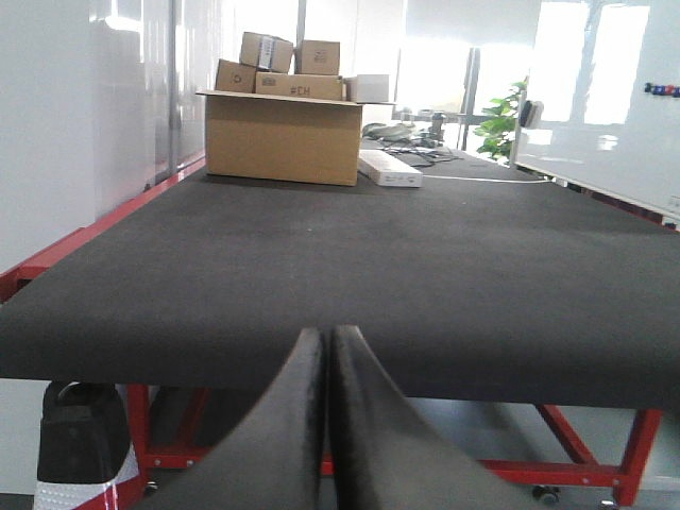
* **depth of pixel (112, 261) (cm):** 78.0
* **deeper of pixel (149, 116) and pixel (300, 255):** pixel (149, 116)
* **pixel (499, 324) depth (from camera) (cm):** 66.8
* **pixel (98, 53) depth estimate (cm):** 101.2
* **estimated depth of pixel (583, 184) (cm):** 177.7
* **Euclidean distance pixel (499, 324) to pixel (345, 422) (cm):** 62.7
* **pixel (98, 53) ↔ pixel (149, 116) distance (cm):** 34.9
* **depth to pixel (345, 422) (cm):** 8.4
